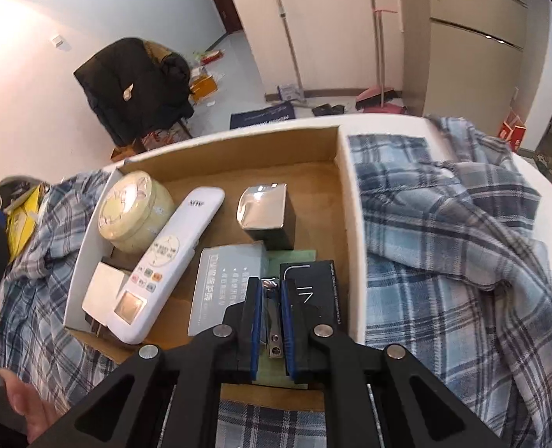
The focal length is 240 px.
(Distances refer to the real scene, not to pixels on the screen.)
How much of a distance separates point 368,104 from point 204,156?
1339 mm

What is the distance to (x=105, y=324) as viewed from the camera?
140mm

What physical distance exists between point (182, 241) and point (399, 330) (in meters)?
0.17

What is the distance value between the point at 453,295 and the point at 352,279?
0.08 m

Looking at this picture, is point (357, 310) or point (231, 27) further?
point (231, 27)

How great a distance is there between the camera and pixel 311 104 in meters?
1.42

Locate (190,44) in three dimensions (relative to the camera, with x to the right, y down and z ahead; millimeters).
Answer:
(-1087, -2339, 2315)

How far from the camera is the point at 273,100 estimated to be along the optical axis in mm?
1558

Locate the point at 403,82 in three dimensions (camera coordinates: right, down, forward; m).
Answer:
(0.803, -0.877, 1.140)

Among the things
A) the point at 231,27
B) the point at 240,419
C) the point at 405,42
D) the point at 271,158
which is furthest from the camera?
the point at 231,27

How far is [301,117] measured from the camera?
1.39 metres

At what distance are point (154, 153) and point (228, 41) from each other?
151.13 inches

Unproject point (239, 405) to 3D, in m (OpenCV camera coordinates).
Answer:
(-0.024, 0.124, 0.128)

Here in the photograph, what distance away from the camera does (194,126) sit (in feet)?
5.40

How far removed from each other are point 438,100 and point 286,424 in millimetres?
1257

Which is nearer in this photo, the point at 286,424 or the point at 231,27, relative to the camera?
the point at 286,424

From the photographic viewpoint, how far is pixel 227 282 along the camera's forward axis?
144 millimetres

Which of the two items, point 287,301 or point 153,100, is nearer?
point 287,301

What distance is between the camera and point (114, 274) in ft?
0.53

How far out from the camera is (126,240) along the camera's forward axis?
0.555 feet

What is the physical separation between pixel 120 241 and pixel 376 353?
0.19 m

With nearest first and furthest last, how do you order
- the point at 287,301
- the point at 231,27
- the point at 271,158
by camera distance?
the point at 287,301
the point at 271,158
the point at 231,27

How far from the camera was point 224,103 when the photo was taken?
5.627 feet
